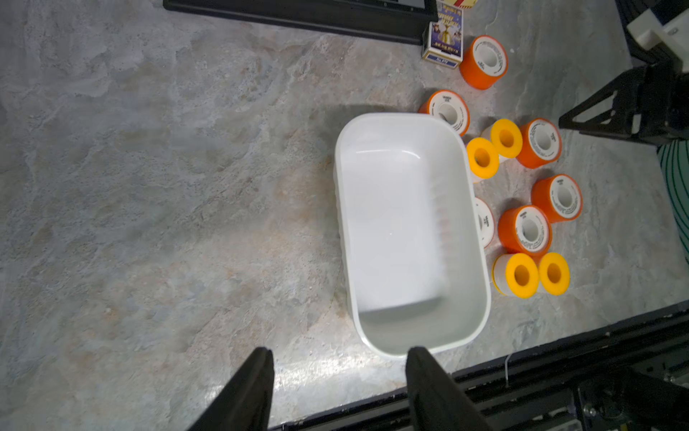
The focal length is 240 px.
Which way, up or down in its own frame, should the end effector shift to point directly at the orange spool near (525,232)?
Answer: down
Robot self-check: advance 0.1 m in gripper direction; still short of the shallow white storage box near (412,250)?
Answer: yes
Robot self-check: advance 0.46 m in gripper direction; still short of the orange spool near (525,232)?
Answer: no
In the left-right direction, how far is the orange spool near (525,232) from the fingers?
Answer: right: 0.282 m
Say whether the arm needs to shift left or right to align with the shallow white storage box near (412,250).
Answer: right
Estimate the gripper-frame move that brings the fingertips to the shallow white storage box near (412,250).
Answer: right: 0.096 m, then down: 0.093 m, then forward: 0.207 m
